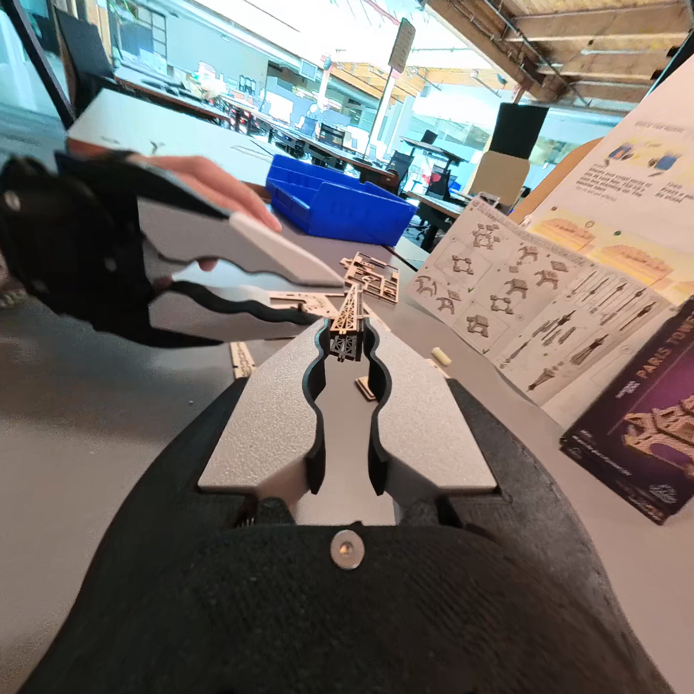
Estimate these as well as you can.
The purple box @ [638, 413] sits 276 millimeters from the camera.
The depth of the instruction sheet @ [526, 292] is 382 millimeters.
Measured point to point, the spot at [115, 35] and the blue bin @ [338, 210] are 6468 millimeters apart.
Measured in 3D, the distance from the purple box @ [638, 413] to the tabletop @ [75, 394] is 454 millimeters.
From the spot at [518, 366] to the instruction sheet @ [526, 292] it is 99 millimeters.
